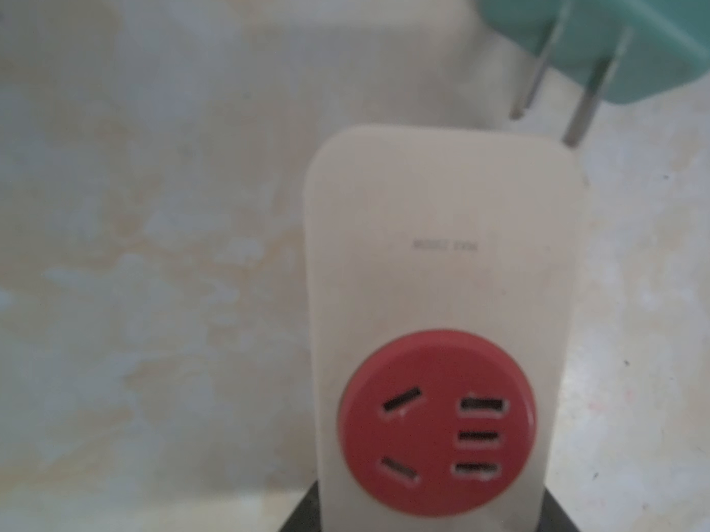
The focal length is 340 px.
Tell me how far into the scene the surface at column 388, row 499 sits, measured from the camera. Answer in a sentence.
The camera is 5.9 centimeters from the surface at column 388, row 499.
Find the depth of the surface at column 434, row 113. Tell me briefly.
Roughly 7.2 centimeters.
Estimate the distance that separates the surface at column 44, row 399 and the surface at column 366, row 38. Tell me briefly.
Close to 10.4 centimeters.
